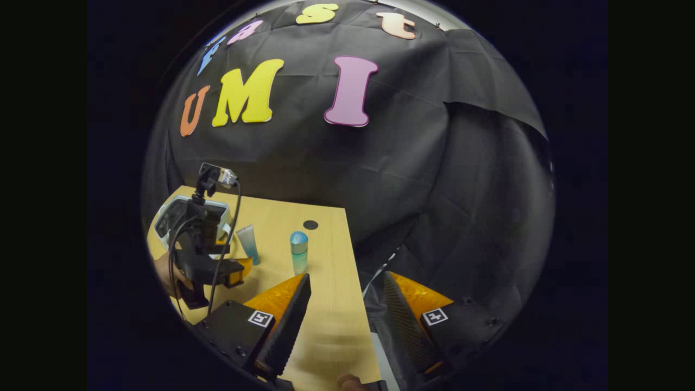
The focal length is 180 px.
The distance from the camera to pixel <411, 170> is 79.8 cm.
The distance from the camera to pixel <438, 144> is 72.9 cm.
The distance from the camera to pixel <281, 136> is 64.3 cm.
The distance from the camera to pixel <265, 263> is 47.4 cm.
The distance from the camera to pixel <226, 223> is 56.1 cm.
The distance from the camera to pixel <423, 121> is 67.0 cm.
